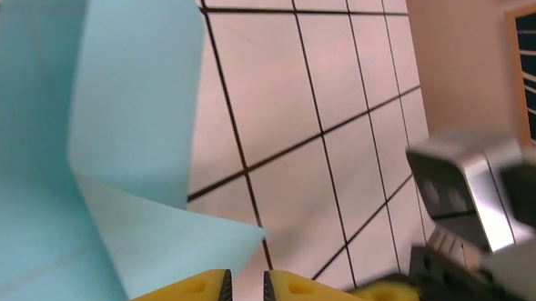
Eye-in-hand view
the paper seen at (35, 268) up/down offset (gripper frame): 0.027 meters down
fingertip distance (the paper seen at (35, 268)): 0.092 meters
